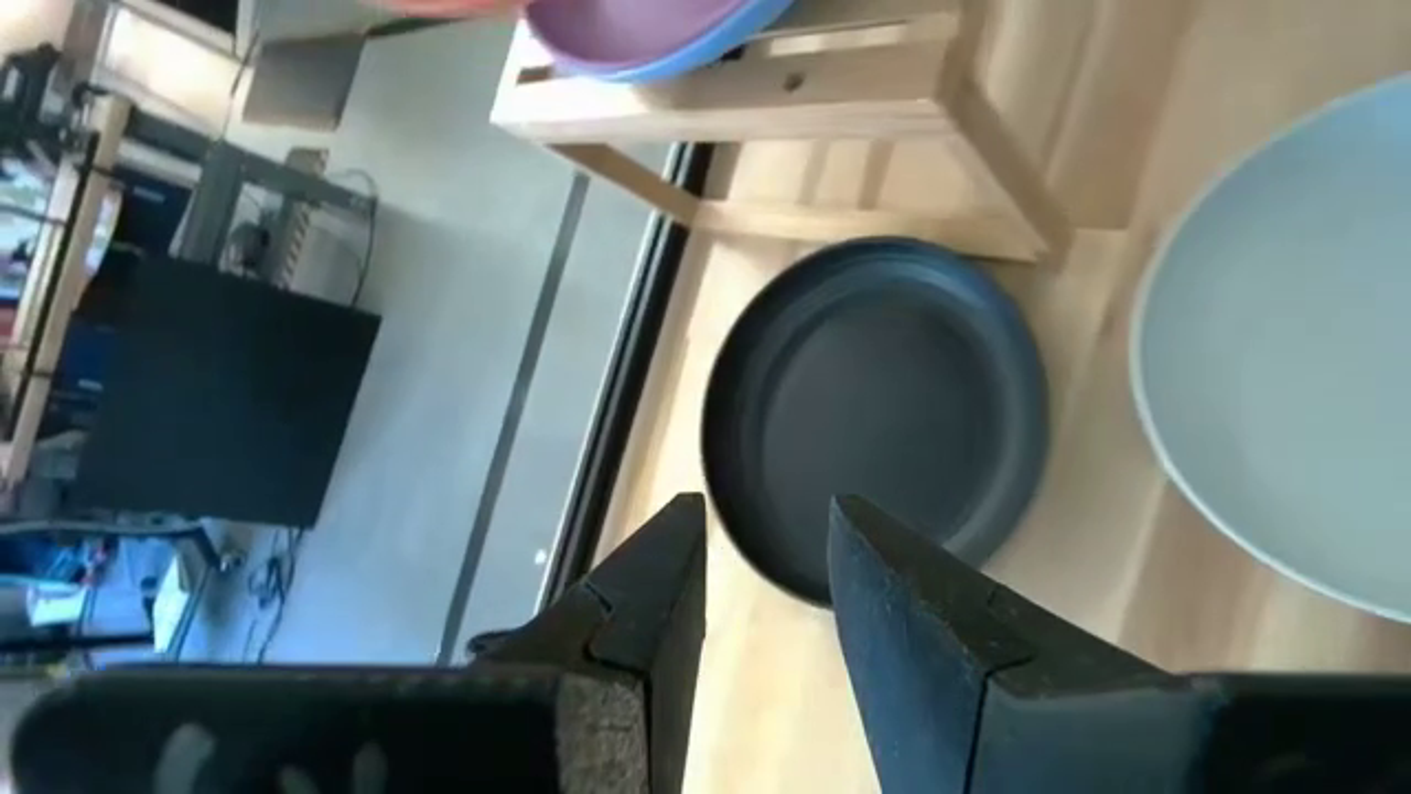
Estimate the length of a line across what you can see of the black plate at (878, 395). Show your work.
Actual span ≈ 19.4 cm
Opposite edges: (703, 457), (1040, 369)
Apparent span = √((1040 − 703)² + (457 − 369)²) = 348 px
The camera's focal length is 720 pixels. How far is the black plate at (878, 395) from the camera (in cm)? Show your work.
Depth = focal length × actual span / apparent span = 720 × 19.4 / 348 = 40.1 cm
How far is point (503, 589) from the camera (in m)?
1.90
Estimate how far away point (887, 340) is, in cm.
39.0
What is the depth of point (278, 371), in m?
2.45
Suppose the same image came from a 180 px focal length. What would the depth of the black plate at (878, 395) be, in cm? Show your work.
Depth = focal length × actual span / apparent span = 180 × 19.4 / 348 = 10.0 cm
